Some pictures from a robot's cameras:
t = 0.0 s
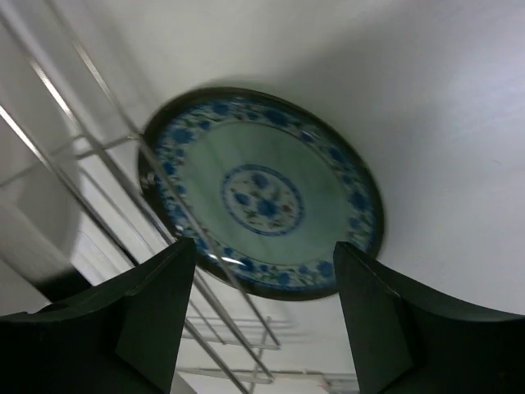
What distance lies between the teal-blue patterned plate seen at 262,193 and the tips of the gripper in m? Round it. About 0.05 m straight-line.
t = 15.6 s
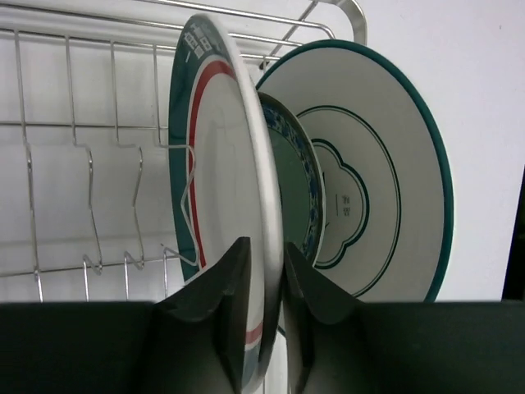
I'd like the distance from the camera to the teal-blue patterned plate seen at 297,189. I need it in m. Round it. It's roughly 0.20 m from the lens.
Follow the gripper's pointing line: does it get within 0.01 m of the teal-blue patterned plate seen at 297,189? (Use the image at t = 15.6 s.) Nope
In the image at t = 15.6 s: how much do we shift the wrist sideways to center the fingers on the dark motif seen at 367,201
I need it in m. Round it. 0.06 m right, more or less.
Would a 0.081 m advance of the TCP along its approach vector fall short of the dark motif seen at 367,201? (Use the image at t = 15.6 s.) Nope
